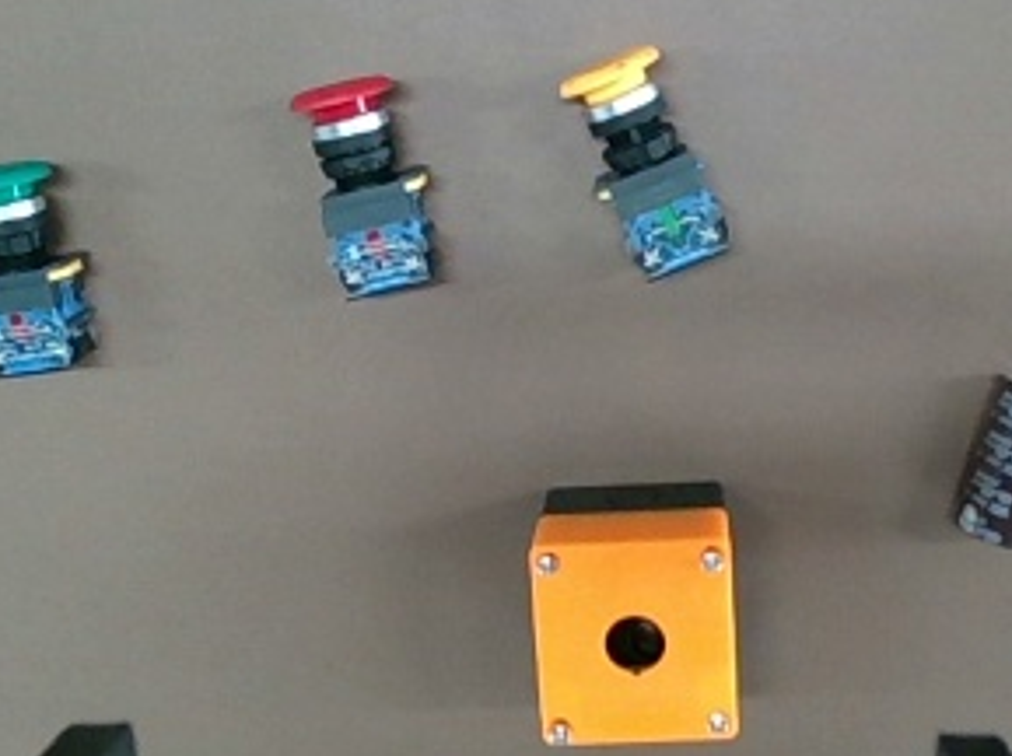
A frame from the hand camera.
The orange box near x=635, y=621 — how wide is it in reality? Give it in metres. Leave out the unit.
0.072
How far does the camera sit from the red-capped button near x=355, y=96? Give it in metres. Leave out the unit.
0.486
